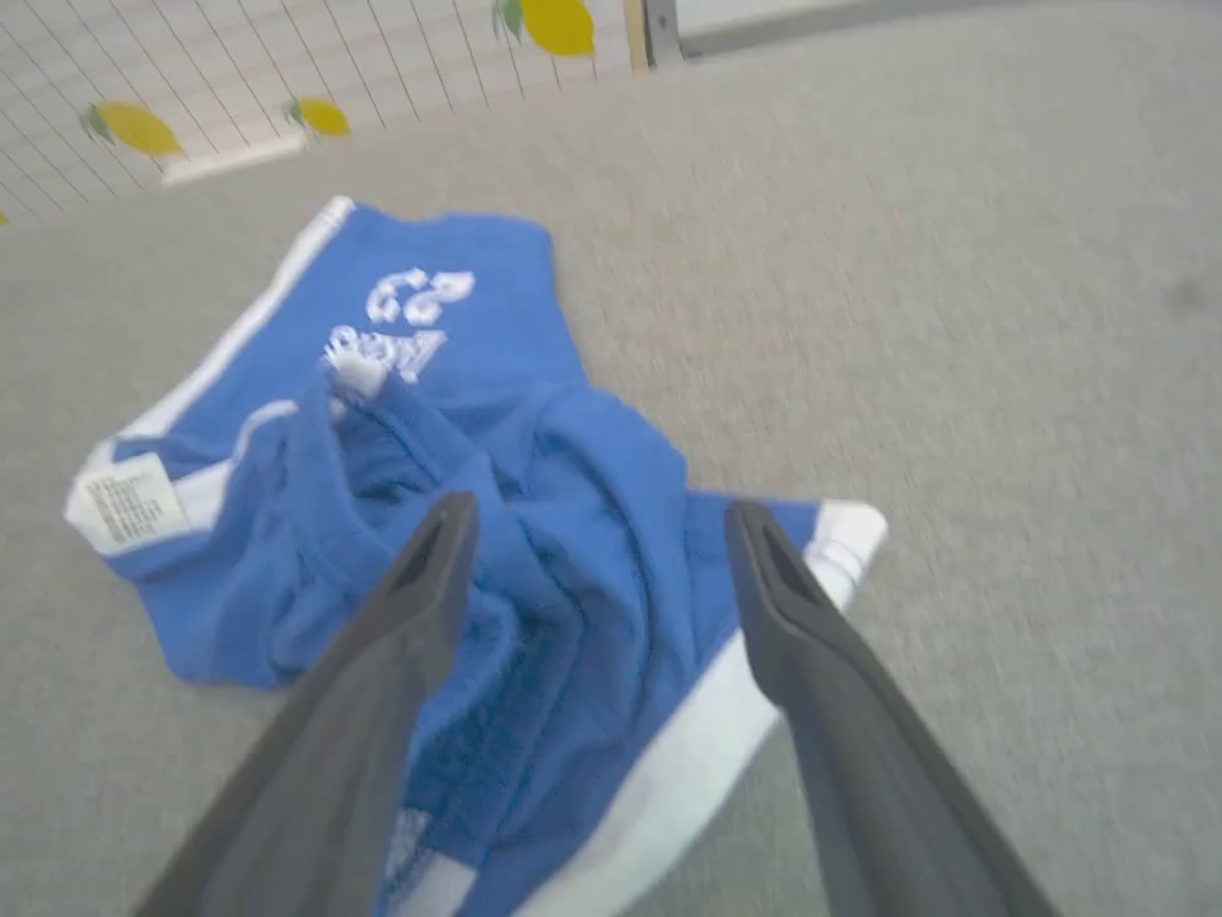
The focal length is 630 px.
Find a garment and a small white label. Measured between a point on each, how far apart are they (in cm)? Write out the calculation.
Garment: at (387, 390), depth ≈ 18.5 cm
Small white label: at (133, 511), depth ≈ 20.1 cm
Gap in the image plane ≈ 9.6 cm
Depth gap = 20.1 - 18.5 = 1.6 cm
Straight-line distance = √(gap in the image plane² + depth gap²) = √(9.6² + 1.6²) = 9.7 cm
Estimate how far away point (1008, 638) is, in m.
0.161
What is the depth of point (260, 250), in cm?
31.6
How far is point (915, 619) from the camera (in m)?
0.168
